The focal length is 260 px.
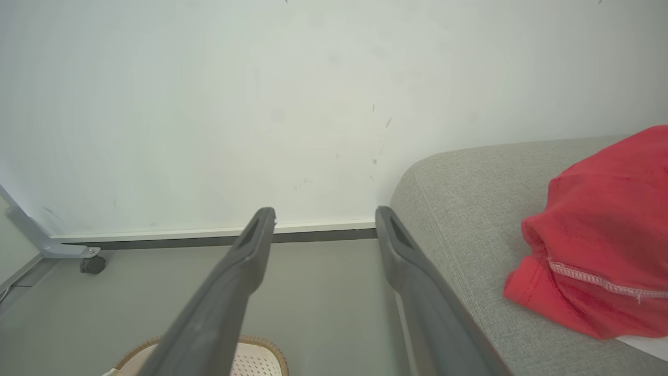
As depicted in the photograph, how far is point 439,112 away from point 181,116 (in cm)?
57.4

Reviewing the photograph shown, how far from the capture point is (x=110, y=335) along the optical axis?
0.599 m

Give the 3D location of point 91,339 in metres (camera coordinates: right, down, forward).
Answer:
(-0.607, 0.331, 0.592)

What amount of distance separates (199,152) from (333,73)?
0.377 m

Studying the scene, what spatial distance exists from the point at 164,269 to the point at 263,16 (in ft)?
2.415

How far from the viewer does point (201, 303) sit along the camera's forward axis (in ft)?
0.216

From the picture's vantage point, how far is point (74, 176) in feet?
2.273

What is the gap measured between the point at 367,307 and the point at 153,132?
65.8cm

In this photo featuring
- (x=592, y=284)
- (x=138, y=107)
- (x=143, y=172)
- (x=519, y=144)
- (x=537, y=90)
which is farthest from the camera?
(x=143, y=172)

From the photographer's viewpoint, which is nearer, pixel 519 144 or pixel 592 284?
pixel 592 284

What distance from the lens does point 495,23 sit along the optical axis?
1.418 feet

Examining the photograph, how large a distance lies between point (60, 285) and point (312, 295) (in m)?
0.825

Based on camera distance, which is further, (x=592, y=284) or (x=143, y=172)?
(x=143, y=172)

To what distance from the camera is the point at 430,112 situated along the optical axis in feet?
1.738

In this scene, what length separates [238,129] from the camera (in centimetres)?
58.1

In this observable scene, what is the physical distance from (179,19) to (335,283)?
2.131 feet

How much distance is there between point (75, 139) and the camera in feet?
2.041

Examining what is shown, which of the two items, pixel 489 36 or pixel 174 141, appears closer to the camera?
pixel 489 36

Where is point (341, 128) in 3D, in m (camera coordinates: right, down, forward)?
(0.015, -0.175, 0.564)

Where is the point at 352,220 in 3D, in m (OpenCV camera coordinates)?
(0.050, 0.036, 0.710)

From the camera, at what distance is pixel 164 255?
0.816 metres

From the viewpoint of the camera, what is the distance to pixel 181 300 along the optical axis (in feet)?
2.141

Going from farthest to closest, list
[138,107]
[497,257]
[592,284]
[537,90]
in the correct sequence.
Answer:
[138,107]
[537,90]
[497,257]
[592,284]
